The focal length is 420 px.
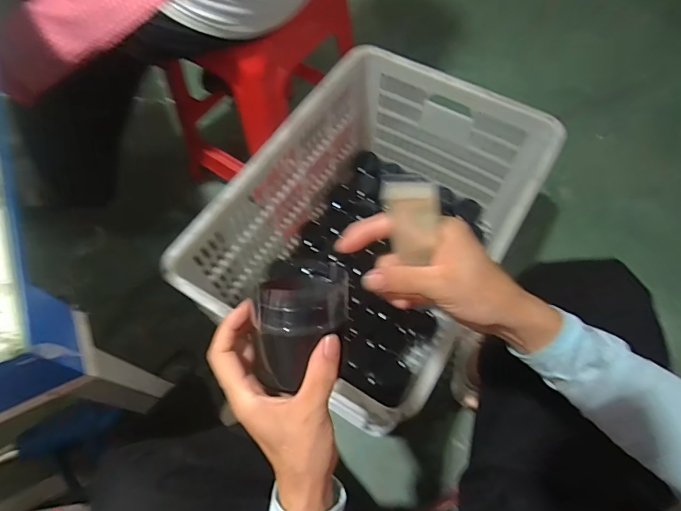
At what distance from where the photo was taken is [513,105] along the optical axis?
0.737 m

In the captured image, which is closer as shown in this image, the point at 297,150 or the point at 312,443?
the point at 312,443

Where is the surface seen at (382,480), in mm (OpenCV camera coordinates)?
(79, 421, 778)

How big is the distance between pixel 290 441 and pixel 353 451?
593 mm

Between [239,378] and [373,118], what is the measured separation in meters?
0.785

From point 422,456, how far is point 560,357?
62.5 centimetres

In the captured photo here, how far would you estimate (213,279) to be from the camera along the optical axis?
0.757 metres

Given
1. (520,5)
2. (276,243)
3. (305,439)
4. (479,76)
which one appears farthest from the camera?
(479,76)

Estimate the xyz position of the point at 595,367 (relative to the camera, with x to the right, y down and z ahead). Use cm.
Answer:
(17.7, 7.7, 28.8)

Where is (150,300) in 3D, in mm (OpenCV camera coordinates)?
(-459, 107, 1001)

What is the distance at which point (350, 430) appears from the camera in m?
0.807

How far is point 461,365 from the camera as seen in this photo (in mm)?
811

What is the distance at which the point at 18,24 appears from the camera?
664 millimetres

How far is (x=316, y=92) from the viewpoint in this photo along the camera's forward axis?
768 mm

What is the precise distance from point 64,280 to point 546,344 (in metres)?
0.982

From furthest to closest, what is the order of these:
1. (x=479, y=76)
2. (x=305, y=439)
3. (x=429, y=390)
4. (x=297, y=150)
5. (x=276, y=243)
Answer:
(x=479, y=76) > (x=276, y=243) > (x=297, y=150) > (x=429, y=390) > (x=305, y=439)

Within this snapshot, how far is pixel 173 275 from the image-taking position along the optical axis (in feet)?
1.983

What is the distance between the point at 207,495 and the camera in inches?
16.75

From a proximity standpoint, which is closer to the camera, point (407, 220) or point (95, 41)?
point (407, 220)

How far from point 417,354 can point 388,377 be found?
102 millimetres

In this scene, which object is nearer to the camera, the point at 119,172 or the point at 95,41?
the point at 95,41

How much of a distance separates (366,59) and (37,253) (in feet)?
2.656

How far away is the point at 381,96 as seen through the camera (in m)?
0.886
